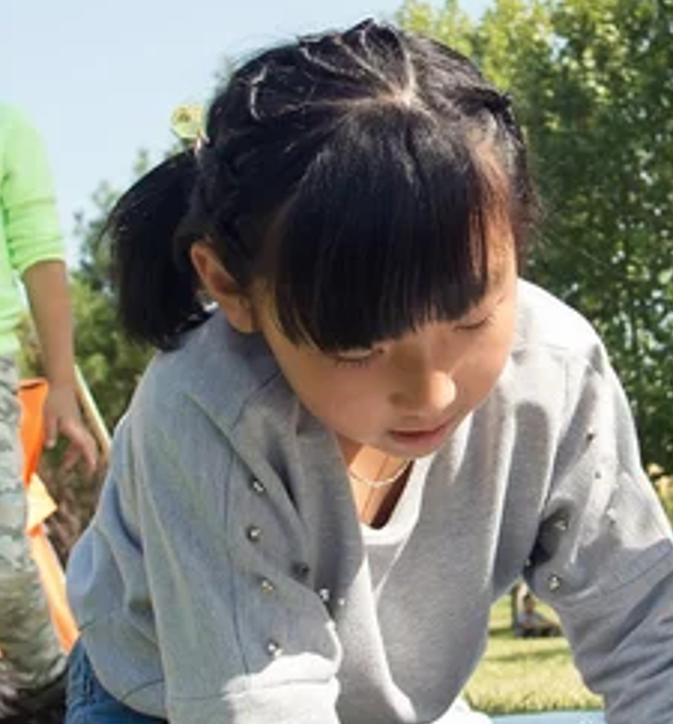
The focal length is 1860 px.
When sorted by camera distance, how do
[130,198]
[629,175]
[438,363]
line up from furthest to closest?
[629,175] → [130,198] → [438,363]

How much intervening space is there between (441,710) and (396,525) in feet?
0.79

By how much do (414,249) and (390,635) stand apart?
48 cm

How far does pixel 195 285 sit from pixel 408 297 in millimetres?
294

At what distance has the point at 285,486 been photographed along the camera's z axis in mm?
1419

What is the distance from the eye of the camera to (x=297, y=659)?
1343 mm

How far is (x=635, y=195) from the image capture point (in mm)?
15917

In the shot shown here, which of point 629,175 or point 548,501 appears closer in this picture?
point 548,501

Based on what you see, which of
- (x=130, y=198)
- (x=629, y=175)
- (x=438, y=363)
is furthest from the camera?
(x=629, y=175)

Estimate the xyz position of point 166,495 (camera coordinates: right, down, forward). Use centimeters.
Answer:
(-13, 10, 140)

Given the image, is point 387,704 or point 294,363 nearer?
point 294,363

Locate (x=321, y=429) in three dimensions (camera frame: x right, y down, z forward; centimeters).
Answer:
(-1, 5, 142)

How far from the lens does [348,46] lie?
1.31 meters

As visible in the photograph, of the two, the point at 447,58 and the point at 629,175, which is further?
the point at 629,175

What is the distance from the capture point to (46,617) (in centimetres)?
323

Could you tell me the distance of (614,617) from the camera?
5.00 feet

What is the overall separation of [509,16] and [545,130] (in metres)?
6.39

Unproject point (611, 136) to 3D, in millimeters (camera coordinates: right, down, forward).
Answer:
(2401, -1968, 16244)

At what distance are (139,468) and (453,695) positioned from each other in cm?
40

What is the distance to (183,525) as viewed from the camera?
138 centimetres

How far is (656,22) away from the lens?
1670 cm

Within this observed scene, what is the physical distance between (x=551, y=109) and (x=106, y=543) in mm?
15629

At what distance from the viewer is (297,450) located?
1.41 m
